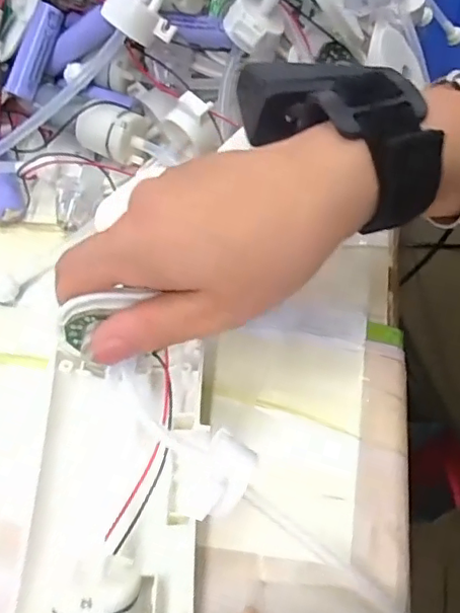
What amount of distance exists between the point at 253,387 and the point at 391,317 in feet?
0.263

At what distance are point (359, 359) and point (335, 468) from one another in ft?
0.171

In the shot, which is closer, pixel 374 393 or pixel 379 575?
pixel 379 575

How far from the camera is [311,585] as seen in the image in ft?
0.743

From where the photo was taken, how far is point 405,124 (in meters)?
0.193

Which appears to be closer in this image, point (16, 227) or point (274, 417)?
point (274, 417)

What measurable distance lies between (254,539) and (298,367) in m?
0.077

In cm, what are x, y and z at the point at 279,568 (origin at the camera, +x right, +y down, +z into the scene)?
(2.0, 10.3, 23.0)

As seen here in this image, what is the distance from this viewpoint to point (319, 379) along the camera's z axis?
268 millimetres

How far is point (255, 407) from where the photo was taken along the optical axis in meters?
0.263

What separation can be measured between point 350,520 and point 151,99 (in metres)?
0.238

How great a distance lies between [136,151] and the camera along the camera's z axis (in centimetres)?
31.1

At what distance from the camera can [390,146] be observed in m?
0.190

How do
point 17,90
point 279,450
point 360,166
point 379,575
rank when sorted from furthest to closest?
point 17,90 → point 279,450 → point 379,575 → point 360,166

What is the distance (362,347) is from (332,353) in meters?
0.015

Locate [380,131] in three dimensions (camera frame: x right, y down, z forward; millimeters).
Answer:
(51, -59, 191)

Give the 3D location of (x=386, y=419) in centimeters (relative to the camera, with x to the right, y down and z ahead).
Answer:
(7.1, 5.1, 25.9)

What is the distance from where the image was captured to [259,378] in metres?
0.270

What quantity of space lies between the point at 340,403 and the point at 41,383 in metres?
0.137

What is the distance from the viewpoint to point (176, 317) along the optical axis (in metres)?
0.210

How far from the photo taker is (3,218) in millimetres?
315

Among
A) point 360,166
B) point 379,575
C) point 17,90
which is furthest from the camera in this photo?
point 17,90

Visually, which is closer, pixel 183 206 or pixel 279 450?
pixel 183 206
